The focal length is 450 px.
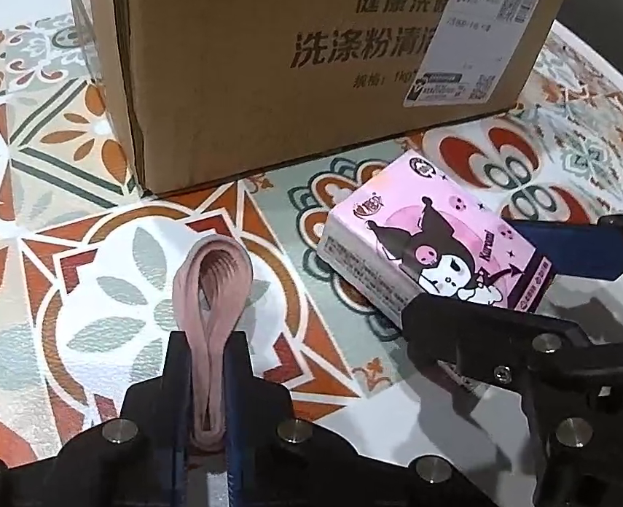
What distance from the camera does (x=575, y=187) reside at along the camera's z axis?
227 millimetres

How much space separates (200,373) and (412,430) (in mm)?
68

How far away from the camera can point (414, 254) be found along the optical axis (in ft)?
0.43

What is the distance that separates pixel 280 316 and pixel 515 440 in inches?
3.68

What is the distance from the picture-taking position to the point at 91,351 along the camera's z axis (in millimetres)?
120

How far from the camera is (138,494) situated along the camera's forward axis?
0.208 feet

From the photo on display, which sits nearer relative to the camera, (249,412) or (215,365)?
(249,412)

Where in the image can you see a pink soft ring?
[216, 290]

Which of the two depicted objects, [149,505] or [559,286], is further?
[559,286]

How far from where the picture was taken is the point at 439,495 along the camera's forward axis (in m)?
0.07

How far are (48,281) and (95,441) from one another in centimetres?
8.0

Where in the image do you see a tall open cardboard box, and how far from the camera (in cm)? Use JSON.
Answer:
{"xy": [307, 6], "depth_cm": 12.0}

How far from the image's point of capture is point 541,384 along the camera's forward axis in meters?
0.08

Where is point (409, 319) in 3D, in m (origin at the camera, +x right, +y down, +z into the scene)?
(0.028, 0.018, 0.124)

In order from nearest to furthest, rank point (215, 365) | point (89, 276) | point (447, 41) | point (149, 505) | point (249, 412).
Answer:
1. point (149, 505)
2. point (249, 412)
3. point (215, 365)
4. point (89, 276)
5. point (447, 41)

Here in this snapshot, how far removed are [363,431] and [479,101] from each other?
0.18 metres

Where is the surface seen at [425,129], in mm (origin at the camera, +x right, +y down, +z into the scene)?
(61, -61, 219)

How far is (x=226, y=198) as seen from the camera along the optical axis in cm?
16.6

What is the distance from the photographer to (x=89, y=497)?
5.6 centimetres
